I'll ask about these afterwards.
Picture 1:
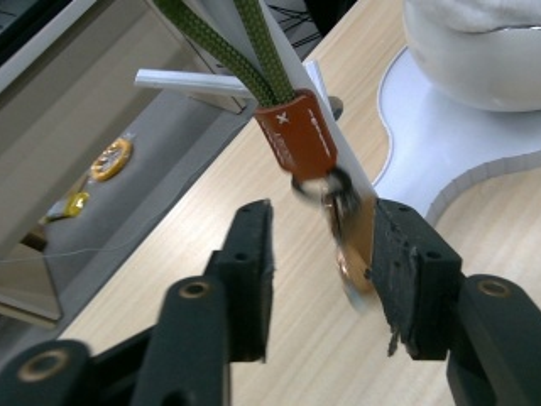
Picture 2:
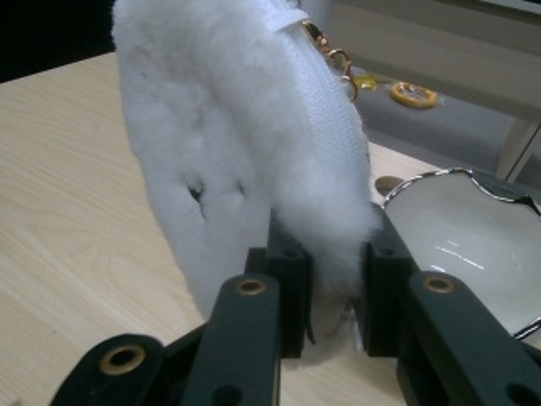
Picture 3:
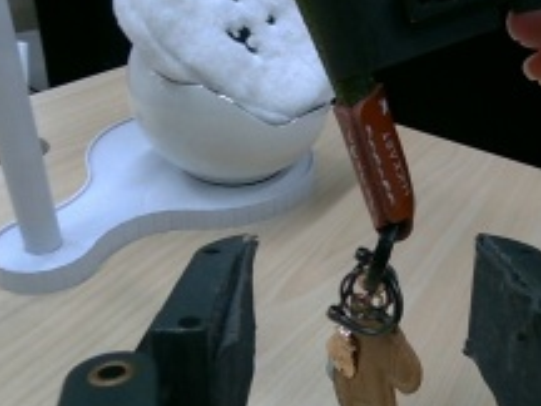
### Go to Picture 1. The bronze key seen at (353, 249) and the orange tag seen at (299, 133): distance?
About 7 centimetres

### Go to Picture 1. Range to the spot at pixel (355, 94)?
About 32 centimetres

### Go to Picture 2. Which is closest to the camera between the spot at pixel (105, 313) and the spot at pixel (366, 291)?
The spot at pixel (366, 291)

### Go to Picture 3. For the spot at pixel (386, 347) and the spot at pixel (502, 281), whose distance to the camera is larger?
The spot at pixel (386, 347)

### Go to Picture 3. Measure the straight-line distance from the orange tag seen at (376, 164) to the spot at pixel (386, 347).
About 5 centimetres

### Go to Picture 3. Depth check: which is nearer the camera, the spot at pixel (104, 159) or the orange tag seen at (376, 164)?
The orange tag seen at (376, 164)

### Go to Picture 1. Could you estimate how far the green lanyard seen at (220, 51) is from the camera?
About 12 centimetres

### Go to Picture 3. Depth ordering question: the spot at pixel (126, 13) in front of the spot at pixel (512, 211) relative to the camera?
Yes

